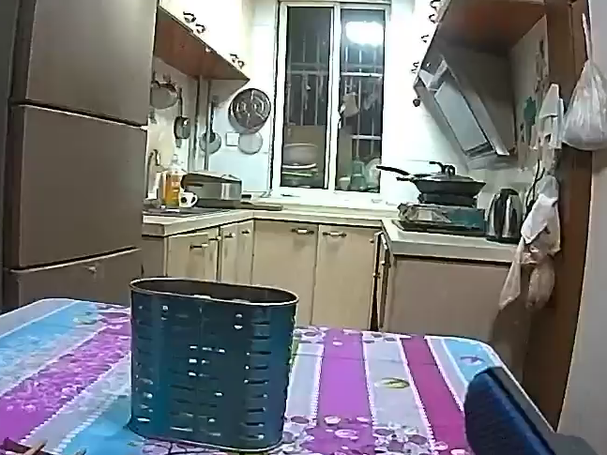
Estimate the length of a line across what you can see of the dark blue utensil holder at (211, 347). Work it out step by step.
Real span ≈ 14.1 cm
Opposite edges: (131, 356), (288, 372)
Span in the image = √((288 − 131)² + (372 − 356)²) = 158 px
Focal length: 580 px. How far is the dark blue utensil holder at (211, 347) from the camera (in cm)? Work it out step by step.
Depth = focal length × real span ÷ span in the image = 580 × 14.1 ÷ 158 = 51.8 cm
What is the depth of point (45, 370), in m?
0.656
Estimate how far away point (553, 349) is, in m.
1.551
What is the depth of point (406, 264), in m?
1.838
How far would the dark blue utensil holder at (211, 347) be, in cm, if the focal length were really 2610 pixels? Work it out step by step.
Depth = focal length × real span ÷ span in the image = 2610 × 14.1 ÷ 158 = 232.9 cm
